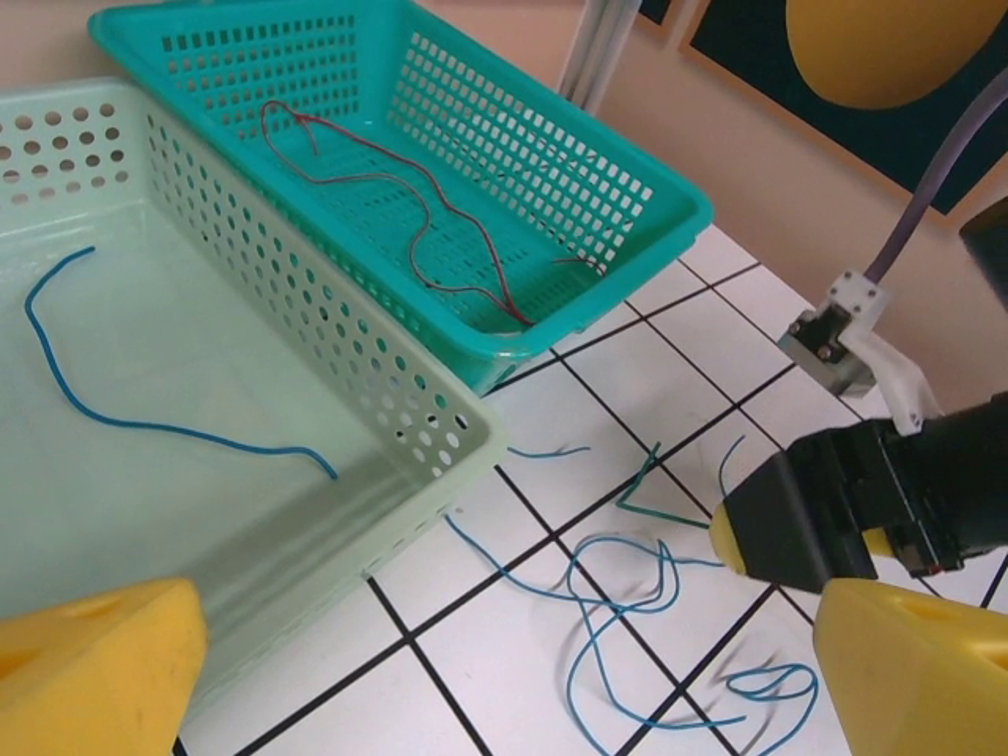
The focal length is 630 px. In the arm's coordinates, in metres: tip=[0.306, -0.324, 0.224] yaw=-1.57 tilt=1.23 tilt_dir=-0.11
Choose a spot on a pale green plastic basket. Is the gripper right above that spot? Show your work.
Pale green plastic basket: pixel (205, 318)
Spot straight below the gripper: below the image
Error right in the image ≈ -0.130 m
Error up in the image ≈ 0.248 m
Image right, in the arm's axes = (cos(yaw), sin(yaw)) = (cos(-1.57), sin(-1.57)) = (0.001, -1.000)
Image up, in the arm's axes = (-sin(yaw), cos(yaw)) = (1.000, 0.001)
Move = error right × image right + error up × image up = -0.130 × (0.001, -1.000) + 0.248 × (1.000, 0.001) = (0.248, 0.130) m
Target = tip + move = (0.306, -0.324) + (0.248, 0.130) = (0.554, -0.194) m
Length of the move = √(0.248² + 0.130²) = 0.280 m
Lined up (within 0.02 m)? 0.280 ≥ 0.02, so no
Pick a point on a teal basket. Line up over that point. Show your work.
Teal basket: pixel (558, 188)
Spot straight below the gripper: below the image
Error right in the image ≈ 0.089 m
Error up in the image ≈ 0.414 m
Image right, in the arm's axes = (cos(yaw), sin(yaw)) = (cos(-1.57), sin(-1.57)) = (0.001, -1.000)
Image up, in the arm's axes = (-sin(yaw), cos(yaw)) = (1.000, 0.001)
Move = error right × image right + error up × image up = 0.089 × (0.001, -1.000) + 0.414 × (1.000, 0.001) = (0.414, -0.089) m
Target = tip + move = (0.306, -0.324) + (0.414, -0.089) = (0.720, -0.413) m
Length of the move = √(0.414² + (-0.089)²) = 0.423 m
Lined up to begin with (within 0.02 m)? 0.423 ≥ 0.02, so no
